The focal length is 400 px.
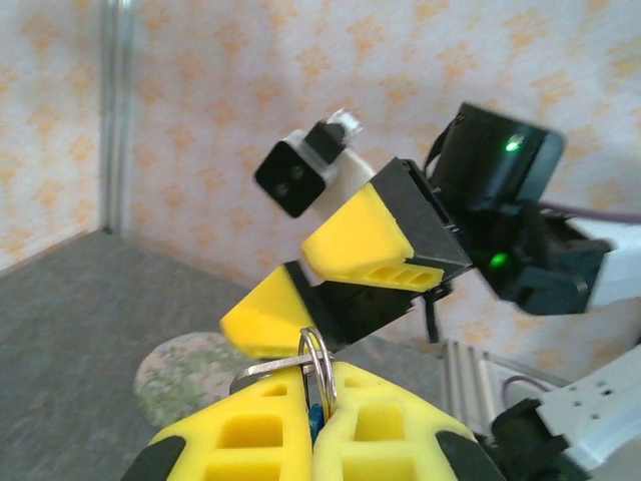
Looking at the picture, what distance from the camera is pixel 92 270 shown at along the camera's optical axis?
67.3 cm

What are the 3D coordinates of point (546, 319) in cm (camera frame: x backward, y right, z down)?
(-70.5, 41.6, 14.0)

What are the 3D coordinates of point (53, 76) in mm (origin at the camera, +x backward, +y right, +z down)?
(-602, -405, -254)

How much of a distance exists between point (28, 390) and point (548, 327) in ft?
2.62

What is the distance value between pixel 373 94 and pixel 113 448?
59.3cm

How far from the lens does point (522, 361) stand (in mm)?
749

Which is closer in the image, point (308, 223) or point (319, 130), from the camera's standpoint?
point (319, 130)

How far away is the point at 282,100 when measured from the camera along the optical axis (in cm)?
66.8

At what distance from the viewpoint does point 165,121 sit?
0.73 metres

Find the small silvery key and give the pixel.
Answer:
[262, 369]

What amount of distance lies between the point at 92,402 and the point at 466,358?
1.986 ft

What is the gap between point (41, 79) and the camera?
58.3 cm

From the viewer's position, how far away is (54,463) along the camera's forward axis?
0.40 m

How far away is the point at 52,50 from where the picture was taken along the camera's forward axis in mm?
585

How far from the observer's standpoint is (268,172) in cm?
24.8

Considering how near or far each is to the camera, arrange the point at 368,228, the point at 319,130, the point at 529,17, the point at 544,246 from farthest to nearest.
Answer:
the point at 529,17, the point at 544,246, the point at 319,130, the point at 368,228

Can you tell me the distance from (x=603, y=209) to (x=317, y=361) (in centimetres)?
70.4

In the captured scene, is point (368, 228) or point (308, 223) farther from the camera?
point (308, 223)
